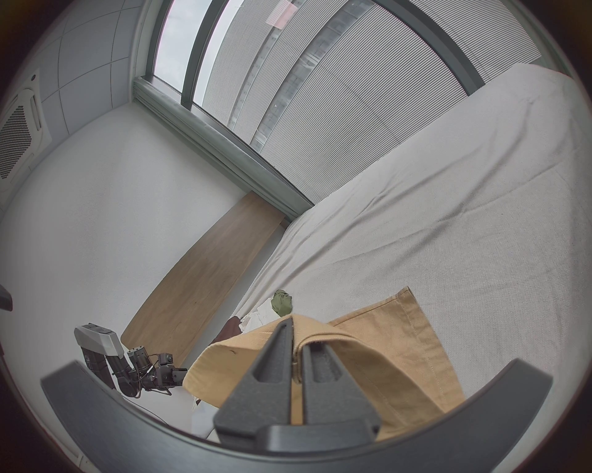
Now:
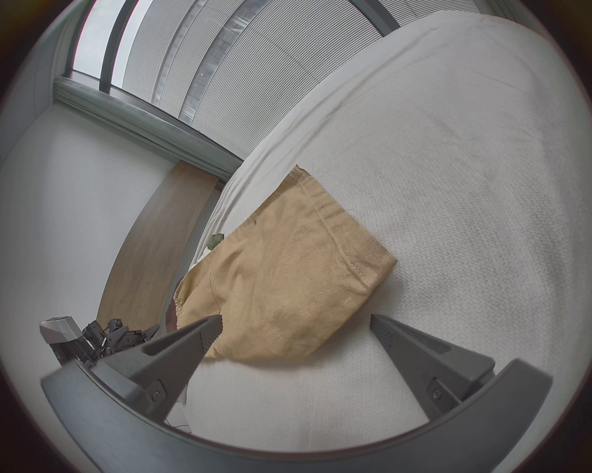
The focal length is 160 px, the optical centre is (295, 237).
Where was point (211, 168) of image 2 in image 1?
[280, 205]
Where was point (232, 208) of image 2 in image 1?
[304, 267]
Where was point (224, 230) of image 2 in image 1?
[292, 291]
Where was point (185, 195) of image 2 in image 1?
[251, 226]
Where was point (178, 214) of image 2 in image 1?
[240, 243]
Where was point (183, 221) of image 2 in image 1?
[244, 252]
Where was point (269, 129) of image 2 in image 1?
[345, 179]
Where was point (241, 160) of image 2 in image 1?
[312, 203]
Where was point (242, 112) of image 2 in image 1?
[320, 157]
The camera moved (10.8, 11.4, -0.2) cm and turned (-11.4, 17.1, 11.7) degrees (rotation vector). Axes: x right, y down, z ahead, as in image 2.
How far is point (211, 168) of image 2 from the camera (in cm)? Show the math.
In image 1: (280, 205)
Lens distortion: too large to triangulate
Estimated depth ≈ 115.9 cm
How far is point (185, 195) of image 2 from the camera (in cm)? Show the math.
In image 1: (251, 226)
Lens distortion: too large to triangulate
Estimated depth ≈ 104.4 cm
